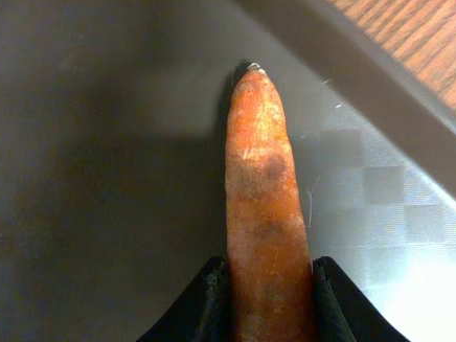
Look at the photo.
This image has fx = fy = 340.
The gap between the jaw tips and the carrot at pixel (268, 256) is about 0.6 in.
